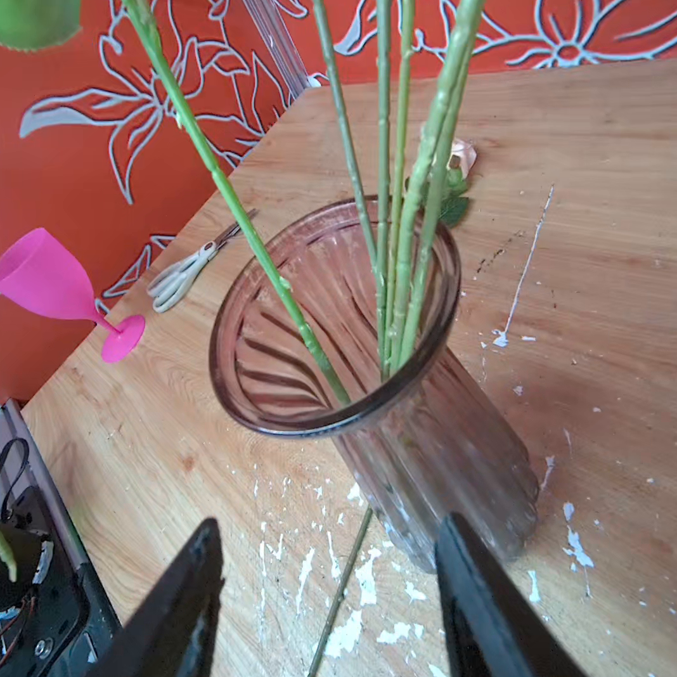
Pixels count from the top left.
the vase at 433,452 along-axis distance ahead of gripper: 7.1 cm
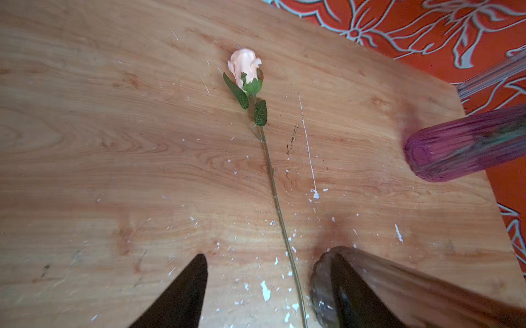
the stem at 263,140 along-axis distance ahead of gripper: 19.9 cm
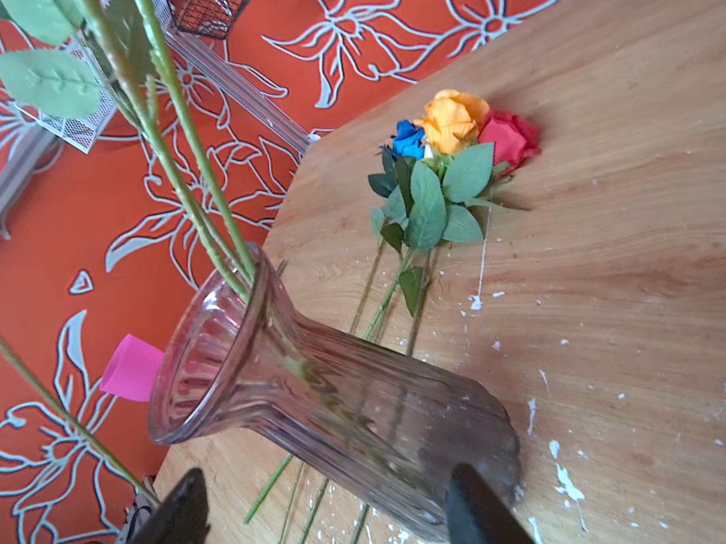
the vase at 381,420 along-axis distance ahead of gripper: 9.2 cm
